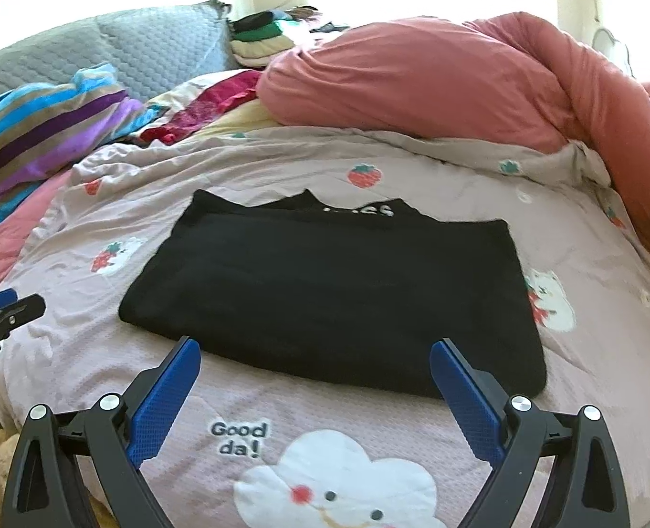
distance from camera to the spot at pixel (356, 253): 321 mm
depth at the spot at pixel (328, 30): 1785 mm
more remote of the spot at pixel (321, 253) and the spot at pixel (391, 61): The spot at pixel (391, 61)
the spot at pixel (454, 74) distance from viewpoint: 399 mm
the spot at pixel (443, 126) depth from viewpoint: 461 mm
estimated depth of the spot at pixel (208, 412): 199 mm
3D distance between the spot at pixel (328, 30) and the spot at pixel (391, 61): 2008 mm
